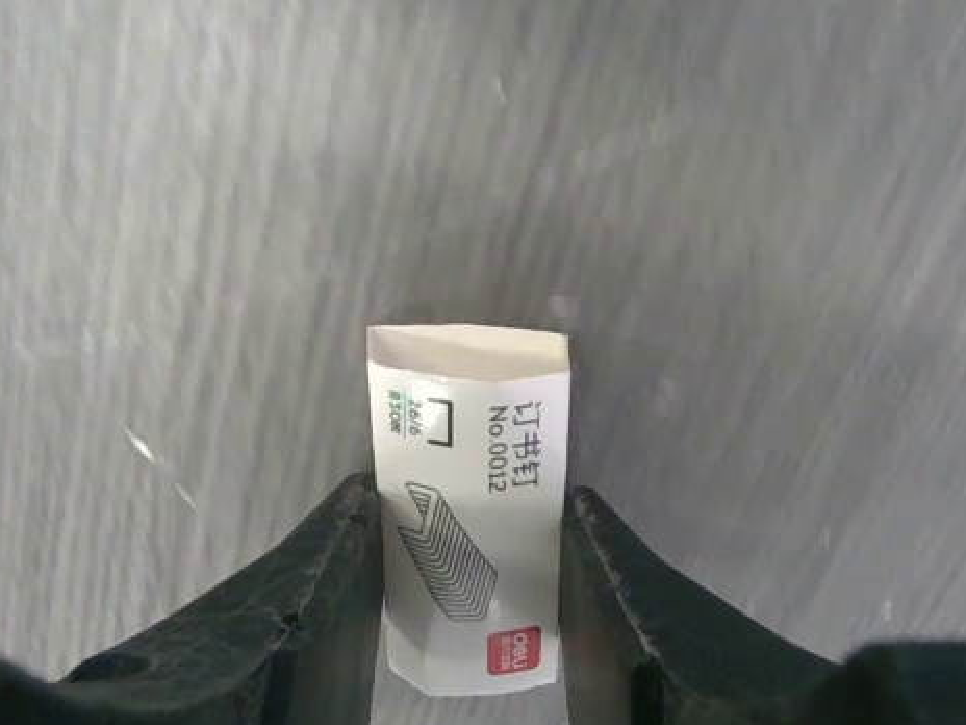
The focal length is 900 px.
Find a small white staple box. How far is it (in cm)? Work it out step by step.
Pixel: (469, 405)
Edges: (386, 510), (563, 510)
Apparent size = 563 - 386 = 177 px
Physical size ≈ 2.6 cm
Depth = focal length × physical size / apparent size = 900 × 2.6 / 177 = 13.2 cm
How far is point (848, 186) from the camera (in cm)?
13.1
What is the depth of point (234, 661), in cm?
7.5
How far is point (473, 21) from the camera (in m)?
0.121
